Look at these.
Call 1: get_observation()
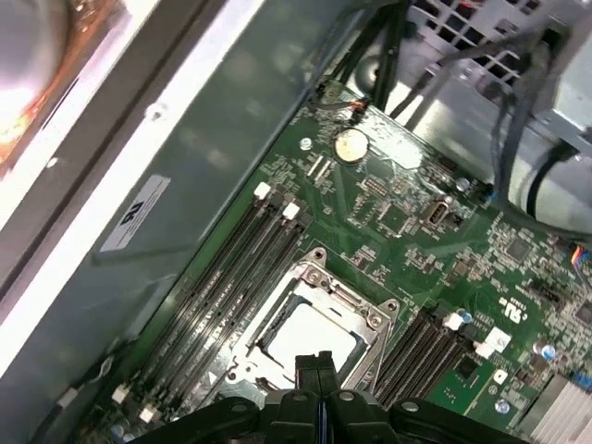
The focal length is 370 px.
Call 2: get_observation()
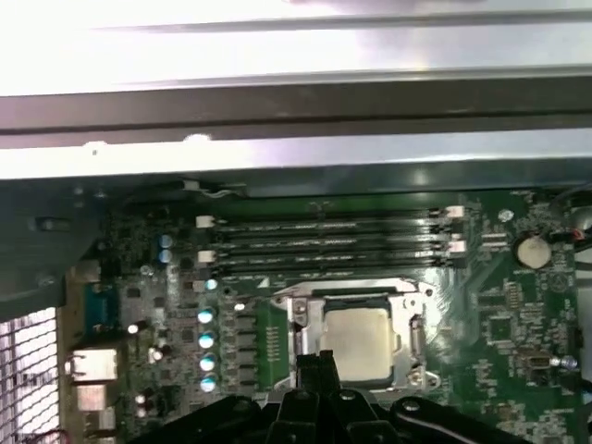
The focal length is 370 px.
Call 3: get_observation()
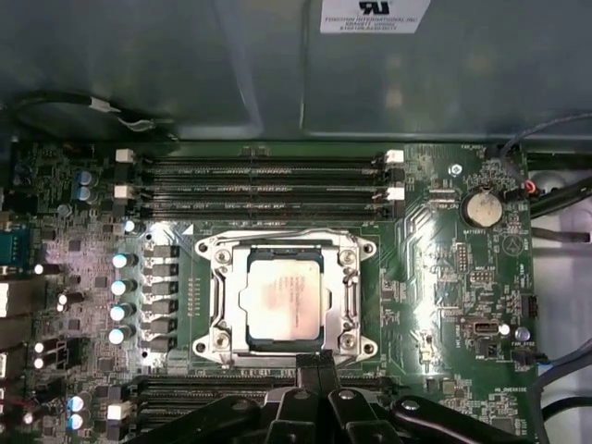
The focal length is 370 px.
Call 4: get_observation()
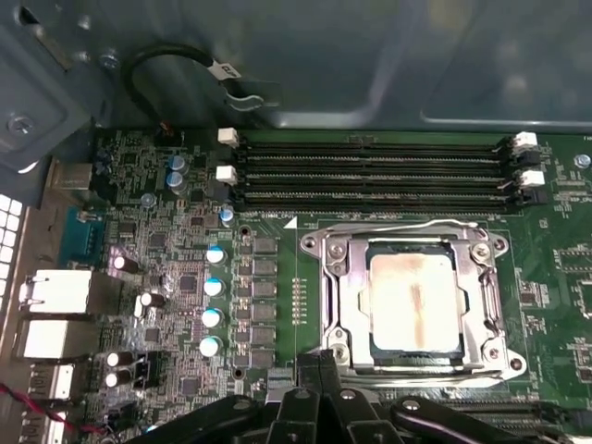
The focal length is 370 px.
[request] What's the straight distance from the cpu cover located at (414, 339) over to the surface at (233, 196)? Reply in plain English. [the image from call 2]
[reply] Roughly 14.1 cm.
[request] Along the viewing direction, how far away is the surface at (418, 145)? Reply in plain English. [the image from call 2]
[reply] Depth: 8.1 cm.
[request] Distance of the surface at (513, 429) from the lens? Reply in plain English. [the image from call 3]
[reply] The surface at (513, 429) sits about 20.2 cm away.
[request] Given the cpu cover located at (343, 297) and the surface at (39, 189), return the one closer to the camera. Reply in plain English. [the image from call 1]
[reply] The surface at (39, 189) sits closer.
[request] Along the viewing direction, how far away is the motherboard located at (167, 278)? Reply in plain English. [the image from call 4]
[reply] Maybe 17.5 cm.
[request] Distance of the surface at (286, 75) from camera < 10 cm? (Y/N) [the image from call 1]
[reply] N
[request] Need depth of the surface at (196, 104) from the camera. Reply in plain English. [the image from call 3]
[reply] I'd say 17.3 cm.
